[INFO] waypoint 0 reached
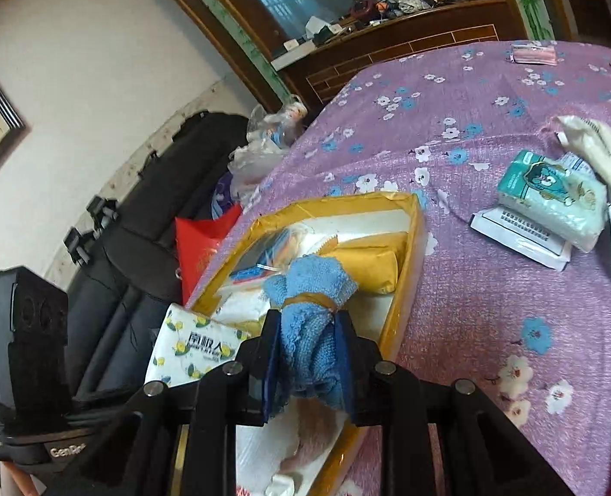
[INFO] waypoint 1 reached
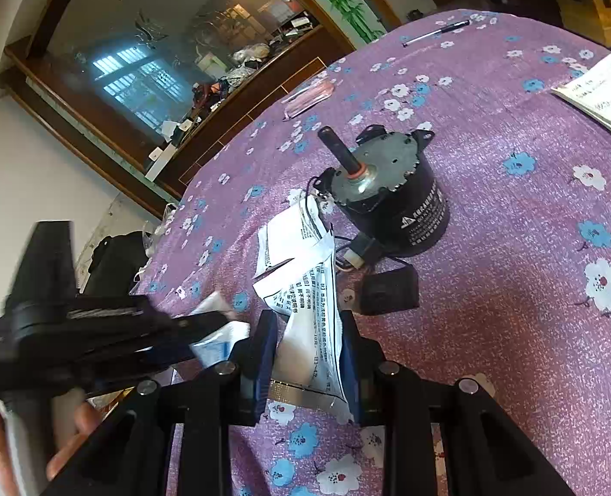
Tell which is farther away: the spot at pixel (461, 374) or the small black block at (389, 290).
small black block at (389, 290)

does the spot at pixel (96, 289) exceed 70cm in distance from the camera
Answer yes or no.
Yes

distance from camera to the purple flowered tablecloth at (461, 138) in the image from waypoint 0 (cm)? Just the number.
23.8

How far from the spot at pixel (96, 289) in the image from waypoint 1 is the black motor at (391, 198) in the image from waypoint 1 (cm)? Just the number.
145.6

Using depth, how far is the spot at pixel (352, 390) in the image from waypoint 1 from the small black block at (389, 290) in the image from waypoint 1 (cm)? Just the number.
7.5

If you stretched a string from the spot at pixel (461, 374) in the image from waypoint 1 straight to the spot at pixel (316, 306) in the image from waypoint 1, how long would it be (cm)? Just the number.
7.4

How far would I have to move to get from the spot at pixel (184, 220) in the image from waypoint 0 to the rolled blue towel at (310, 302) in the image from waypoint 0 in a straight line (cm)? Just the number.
80.2

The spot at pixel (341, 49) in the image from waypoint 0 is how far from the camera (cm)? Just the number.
94.2

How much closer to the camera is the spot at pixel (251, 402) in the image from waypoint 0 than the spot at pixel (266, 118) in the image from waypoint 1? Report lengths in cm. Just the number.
46.2

